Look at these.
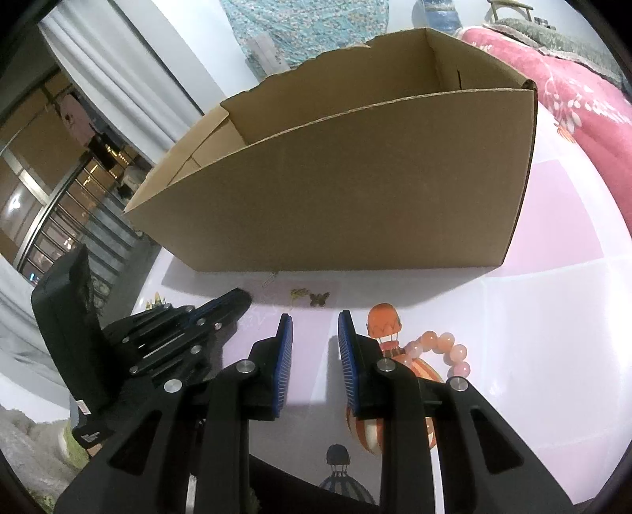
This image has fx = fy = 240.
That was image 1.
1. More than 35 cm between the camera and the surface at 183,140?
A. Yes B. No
B
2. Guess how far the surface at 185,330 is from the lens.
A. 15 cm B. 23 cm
A
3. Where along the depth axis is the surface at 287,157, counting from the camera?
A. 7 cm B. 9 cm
B
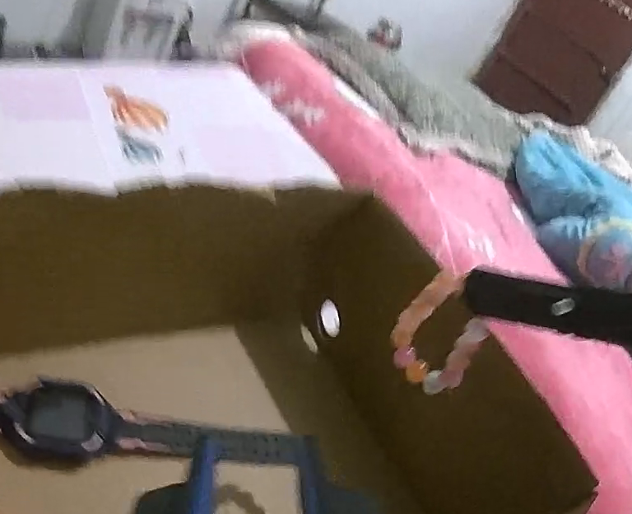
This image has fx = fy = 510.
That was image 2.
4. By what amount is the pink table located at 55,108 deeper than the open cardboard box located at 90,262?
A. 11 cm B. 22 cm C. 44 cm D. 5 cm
B
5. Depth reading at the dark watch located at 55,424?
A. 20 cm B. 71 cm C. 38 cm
A
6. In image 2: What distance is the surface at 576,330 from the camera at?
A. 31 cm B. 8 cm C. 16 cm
C
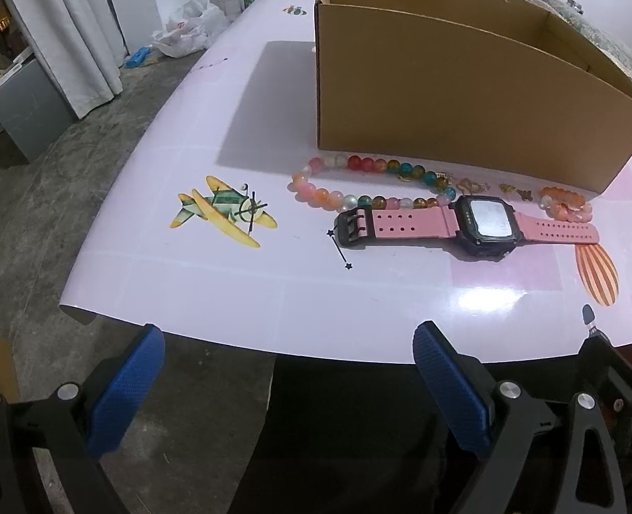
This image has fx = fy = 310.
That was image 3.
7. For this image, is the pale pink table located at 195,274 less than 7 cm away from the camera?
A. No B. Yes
A
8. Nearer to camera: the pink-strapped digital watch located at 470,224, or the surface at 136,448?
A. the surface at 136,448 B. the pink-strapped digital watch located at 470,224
B
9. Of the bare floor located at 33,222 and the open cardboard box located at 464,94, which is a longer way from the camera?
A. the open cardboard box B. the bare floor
B
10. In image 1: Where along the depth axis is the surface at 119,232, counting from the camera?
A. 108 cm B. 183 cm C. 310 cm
B
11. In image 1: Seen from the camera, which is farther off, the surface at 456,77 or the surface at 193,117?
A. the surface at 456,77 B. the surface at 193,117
B
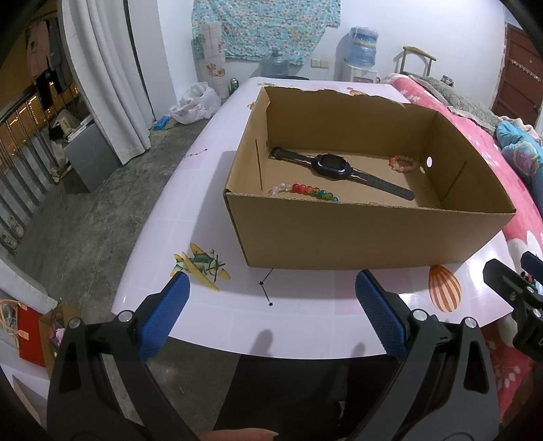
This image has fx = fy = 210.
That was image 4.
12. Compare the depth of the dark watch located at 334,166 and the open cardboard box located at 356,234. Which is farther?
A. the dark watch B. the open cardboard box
A
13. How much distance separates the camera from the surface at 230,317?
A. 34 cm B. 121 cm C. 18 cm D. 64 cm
C
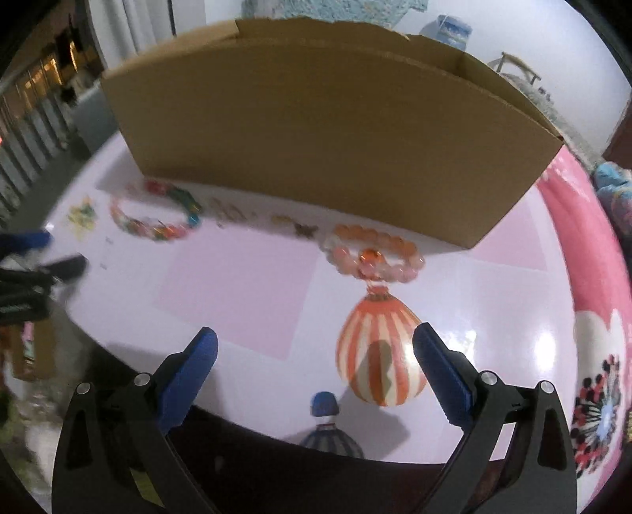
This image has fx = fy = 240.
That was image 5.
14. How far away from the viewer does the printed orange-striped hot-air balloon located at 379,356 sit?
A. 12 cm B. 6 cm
A
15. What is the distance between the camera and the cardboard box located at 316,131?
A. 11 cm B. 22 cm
A
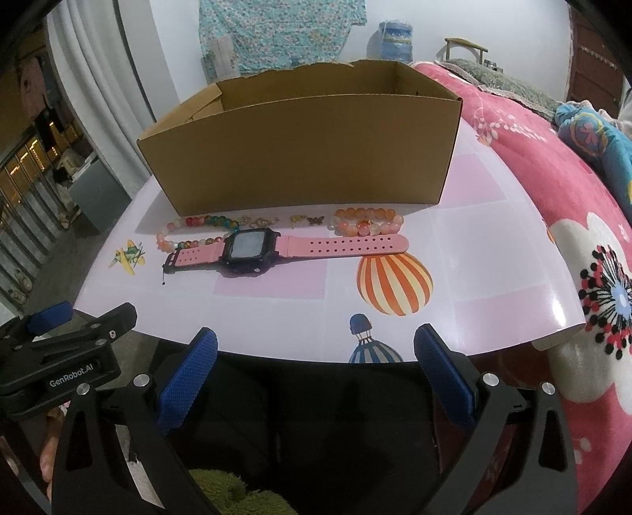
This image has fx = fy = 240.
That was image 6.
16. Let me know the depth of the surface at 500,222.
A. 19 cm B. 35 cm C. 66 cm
A
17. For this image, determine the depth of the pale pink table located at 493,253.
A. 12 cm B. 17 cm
B
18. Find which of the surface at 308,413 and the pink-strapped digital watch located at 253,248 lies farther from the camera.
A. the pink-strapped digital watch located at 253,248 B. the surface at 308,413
A
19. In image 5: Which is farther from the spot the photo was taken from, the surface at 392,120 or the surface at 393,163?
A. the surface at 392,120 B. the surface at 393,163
B
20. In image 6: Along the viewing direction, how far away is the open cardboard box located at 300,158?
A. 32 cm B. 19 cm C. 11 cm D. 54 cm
B
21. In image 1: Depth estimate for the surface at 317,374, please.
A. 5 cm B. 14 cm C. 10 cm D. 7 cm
B
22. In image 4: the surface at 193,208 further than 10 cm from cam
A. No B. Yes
B
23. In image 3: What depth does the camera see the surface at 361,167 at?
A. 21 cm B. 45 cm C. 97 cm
A
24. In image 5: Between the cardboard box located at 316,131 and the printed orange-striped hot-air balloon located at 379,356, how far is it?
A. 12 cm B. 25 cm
A
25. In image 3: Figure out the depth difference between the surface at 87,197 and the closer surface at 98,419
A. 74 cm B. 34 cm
A
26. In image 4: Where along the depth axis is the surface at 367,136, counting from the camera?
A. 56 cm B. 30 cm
B
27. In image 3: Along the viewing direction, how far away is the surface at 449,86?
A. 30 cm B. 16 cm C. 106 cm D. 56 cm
B
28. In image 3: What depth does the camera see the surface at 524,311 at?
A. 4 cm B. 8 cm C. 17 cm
C
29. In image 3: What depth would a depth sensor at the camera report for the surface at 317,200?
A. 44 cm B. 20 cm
B
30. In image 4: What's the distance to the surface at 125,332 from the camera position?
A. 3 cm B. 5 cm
B
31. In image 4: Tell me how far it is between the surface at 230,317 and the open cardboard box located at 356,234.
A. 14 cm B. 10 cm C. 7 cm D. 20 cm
A
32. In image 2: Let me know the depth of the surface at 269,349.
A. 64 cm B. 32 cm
B
